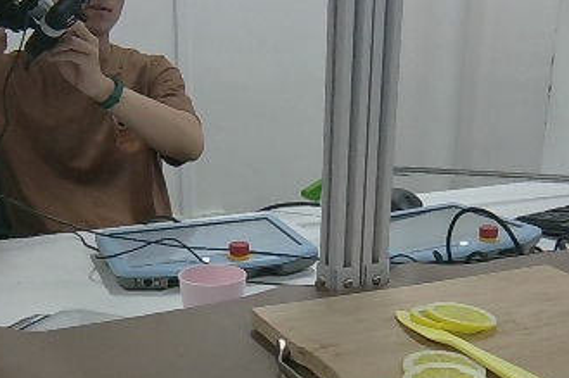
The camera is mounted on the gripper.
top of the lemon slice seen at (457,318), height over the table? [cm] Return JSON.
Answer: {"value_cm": 3.1}
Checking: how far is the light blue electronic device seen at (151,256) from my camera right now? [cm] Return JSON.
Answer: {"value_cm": 114.4}
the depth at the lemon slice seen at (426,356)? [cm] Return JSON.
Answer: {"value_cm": 58.3}
